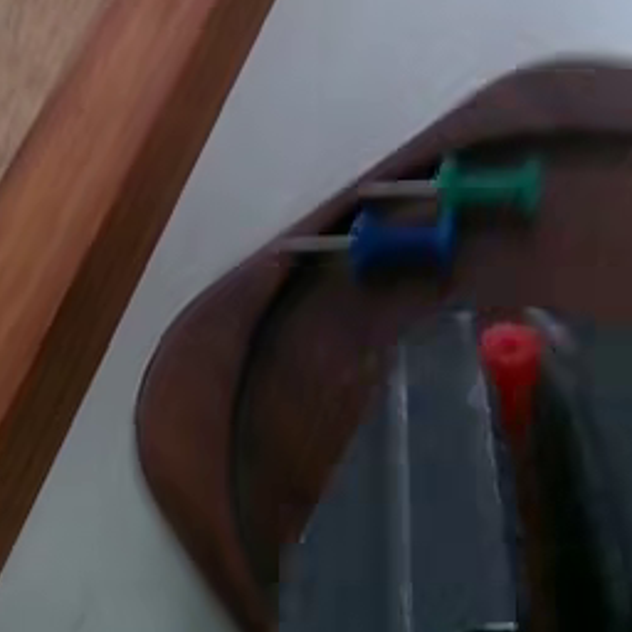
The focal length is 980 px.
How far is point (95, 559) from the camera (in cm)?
12.2
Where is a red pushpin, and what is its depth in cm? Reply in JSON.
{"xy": [509, 344], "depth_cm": 9.1}
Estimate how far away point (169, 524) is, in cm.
12.3
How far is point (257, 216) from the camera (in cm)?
14.4
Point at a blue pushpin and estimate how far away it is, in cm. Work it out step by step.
Pixel: (378, 245)
Endpoints: (282, 244), (455, 244)
Size in pixels = 455 - 282 = 173 px
Physical size: about 2.4 cm
Distance from the camera = focal length * physical size / size in pixels = 980 * 2.4 / 173 = 13.6 cm
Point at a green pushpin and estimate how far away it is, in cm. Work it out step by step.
Pixel: (465, 188)
Endpoints: (361, 187), (539, 187)
Size in pixels = 539 - 361 = 178 px
Physical size: about 2.5 cm
Distance from the camera = focal length * physical size / size in pixels = 980 * 2.5 / 178 = 13.8 cm
